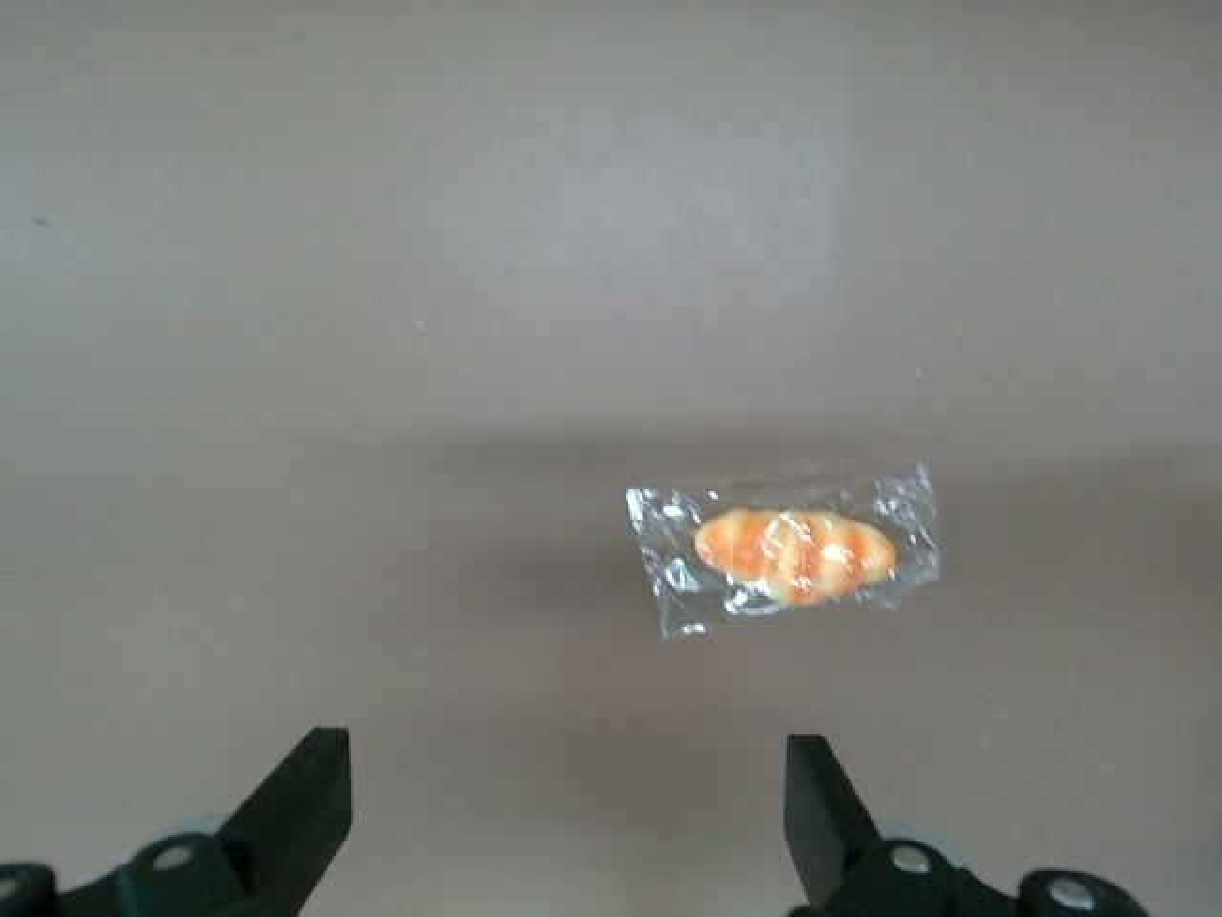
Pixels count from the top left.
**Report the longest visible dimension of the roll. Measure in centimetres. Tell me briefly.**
Probably 20.3 centimetres.

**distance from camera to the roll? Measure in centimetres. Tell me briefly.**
It's about 48.2 centimetres away.

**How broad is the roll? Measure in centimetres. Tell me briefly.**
The roll: about 9.1 centimetres.

